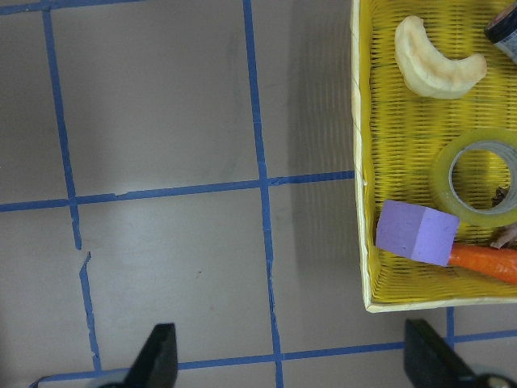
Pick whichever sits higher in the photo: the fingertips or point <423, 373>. the fingertips
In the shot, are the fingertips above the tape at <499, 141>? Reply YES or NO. NO
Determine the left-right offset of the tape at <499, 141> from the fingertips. right: 9.9 in
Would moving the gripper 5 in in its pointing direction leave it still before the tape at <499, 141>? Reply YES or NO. YES
